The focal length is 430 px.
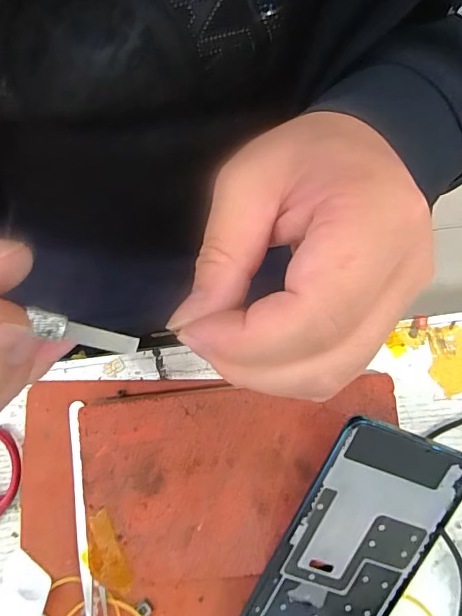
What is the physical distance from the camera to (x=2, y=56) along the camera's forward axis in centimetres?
20.2

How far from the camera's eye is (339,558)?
0.237 metres

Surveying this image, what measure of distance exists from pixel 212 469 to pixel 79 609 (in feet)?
0.395

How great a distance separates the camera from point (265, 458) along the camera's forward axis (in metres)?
0.243

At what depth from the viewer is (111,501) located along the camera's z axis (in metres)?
0.240

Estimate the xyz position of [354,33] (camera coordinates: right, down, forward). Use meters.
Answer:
(0.056, -0.124, 0.183)

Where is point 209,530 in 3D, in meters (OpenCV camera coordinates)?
(-0.011, 0.119, 0.241)

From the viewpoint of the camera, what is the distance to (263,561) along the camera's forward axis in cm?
24.1

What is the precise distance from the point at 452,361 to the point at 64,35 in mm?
288

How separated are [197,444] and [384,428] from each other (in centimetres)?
9.9

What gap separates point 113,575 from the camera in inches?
9.41

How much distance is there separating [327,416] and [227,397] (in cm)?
5.6

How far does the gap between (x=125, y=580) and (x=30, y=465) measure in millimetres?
88

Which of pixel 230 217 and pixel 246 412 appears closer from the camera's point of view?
pixel 230 217

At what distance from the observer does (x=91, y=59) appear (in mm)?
203

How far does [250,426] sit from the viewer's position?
0.793 feet

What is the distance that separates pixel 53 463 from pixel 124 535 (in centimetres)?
6.6

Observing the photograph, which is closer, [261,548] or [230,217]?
[230,217]

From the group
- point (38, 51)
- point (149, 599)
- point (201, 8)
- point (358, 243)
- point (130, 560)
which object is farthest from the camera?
point (149, 599)

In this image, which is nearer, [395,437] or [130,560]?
[395,437]

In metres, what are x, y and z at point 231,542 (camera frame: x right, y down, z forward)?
(0.000, 0.126, 0.241)

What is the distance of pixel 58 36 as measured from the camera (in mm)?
195

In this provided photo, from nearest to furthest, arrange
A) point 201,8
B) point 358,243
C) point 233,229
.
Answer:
point 358,243
point 233,229
point 201,8
